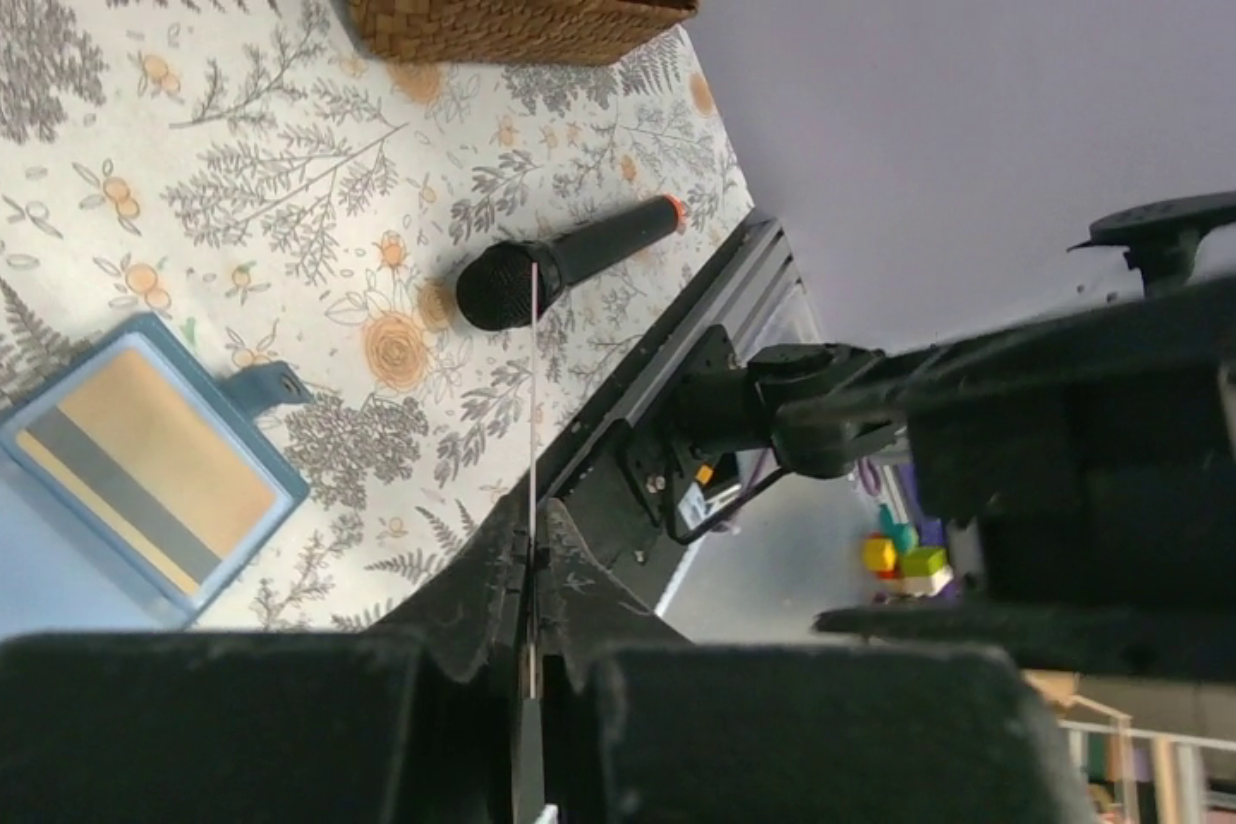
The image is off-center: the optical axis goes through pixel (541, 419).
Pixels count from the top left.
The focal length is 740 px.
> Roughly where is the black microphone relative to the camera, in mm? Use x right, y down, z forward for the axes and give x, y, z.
(-26, -73, 399)
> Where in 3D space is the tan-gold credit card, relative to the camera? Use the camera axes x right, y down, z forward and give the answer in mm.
(-156, 10, 276)
